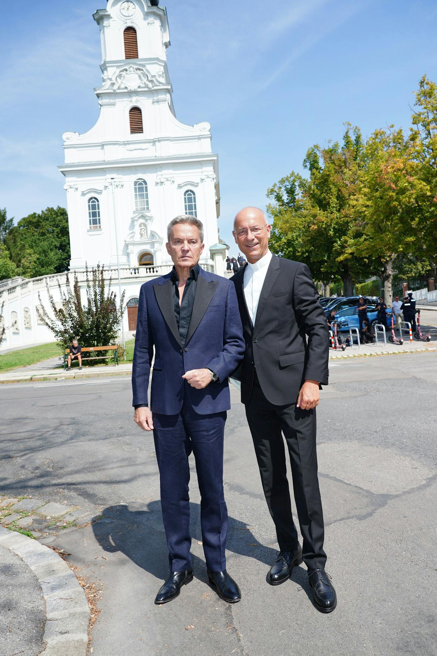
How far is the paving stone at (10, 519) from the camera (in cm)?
462.5
